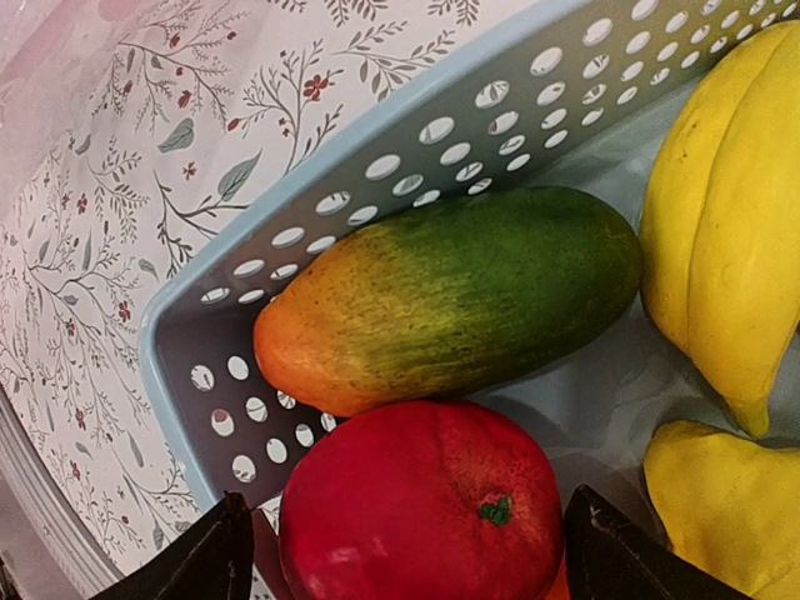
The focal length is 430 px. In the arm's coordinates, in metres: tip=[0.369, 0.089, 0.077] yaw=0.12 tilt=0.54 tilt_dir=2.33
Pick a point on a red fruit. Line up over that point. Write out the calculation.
Red fruit: at (426, 500)
Going straight down, the gripper lands at: (407, 515)
Error right in the image ~ 0.009 m
Error up in the image ~ 0.011 m
Image right, in the arm's axes = (cos(yaw), sin(yaw)) = (cos(0.12), sin(0.12)) = (0.993, 0.120)
Image up, in the arm's axes = (-sin(yaw), cos(yaw)) = (-0.120, 0.993)
Move = error right * image right + error up * image up = 0.009 * (0.993, 0.120) + 0.011 * (-0.120, 0.993) = (0.008, 0.012) m
New position = tip + move = (0.369, 0.089) + (0.008, 0.012) = (0.377, 0.101) m
Distance to move = sqrt(0.008**2 + 0.012**2) = 0.014 m
Lined up before moving (within 0.02 m)? 0.014 < 0.02, so yes
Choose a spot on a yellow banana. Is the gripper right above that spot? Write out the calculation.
Yellow banana: at (720, 218)
Going straight down, the gripper lands at: (407, 515)
Error right in the image ~ 0.075 m
Error up in the image ~ 0.069 m
Image right, in the arm's axes = (cos(yaw), sin(yaw)) = (cos(0.12), sin(0.12)) = (0.993, 0.120)
Image up, in the arm's axes = (-sin(yaw), cos(yaw)) = (-0.120, 0.993)
Move = error right * image right + error up * image up = 0.075 * (0.993, 0.120) + 0.069 * (-0.120, 0.993) = (0.066, 0.078) m
New position = tip + move = (0.369, 0.089) + (0.066, 0.078) = (0.435, 0.167) m
Distance to move = sqrt(0.066**2 + 0.078**2) = 0.102 m
Lined up (within 0.02 m)? 0.102 >= 0.02, so no
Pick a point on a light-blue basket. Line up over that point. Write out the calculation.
Light-blue basket: at (563, 74)
Going straight down, the gripper lands at: (407, 515)
Error right in the image ~ 0.039 m
Error up in the image ~ 0.104 m
Image right, in the arm's axes = (cos(yaw), sin(yaw)) = (cos(0.12), sin(0.12)) = (0.993, 0.120)
Image up, in the arm's axes = (-sin(yaw), cos(yaw)) = (-0.120, 0.993)
Move = error right * image right + error up * image up = 0.039 * (0.993, 0.120) + 0.104 * (-0.120, 0.993) = (0.026, 0.108) m
New position = tip + move = (0.369, 0.089) + (0.026, 0.108) = (0.395, 0.197) m
Distance to move = sqrt(0.026**2 + 0.108**2) = 0.111 m
Lined up before moving (within 0.02 m)? 0.111 >= 0.02, so no
